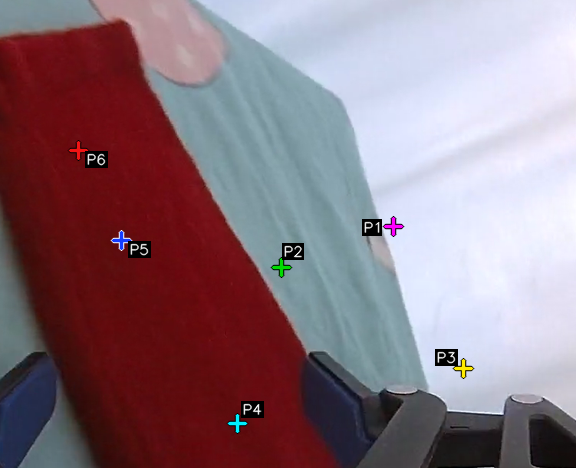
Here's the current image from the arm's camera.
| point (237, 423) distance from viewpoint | 8.6 inches |
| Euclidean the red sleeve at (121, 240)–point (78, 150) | 1.5 inches |
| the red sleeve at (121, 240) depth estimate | 7.9 inches |
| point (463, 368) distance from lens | 18.9 inches |
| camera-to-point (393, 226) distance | 20.3 inches |
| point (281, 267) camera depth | 12.5 inches |
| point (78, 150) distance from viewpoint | 7.8 inches |
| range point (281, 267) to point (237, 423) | 4.5 inches |
